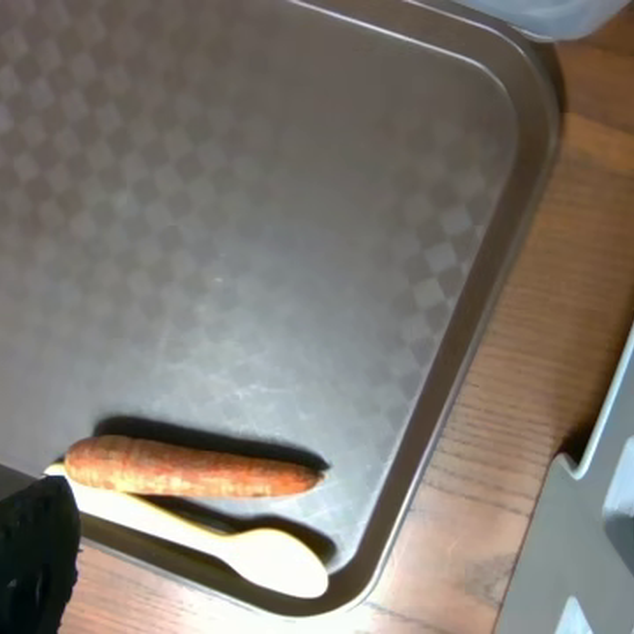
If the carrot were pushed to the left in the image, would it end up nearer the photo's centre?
no
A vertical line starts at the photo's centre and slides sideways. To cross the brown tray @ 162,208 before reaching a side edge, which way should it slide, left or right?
left
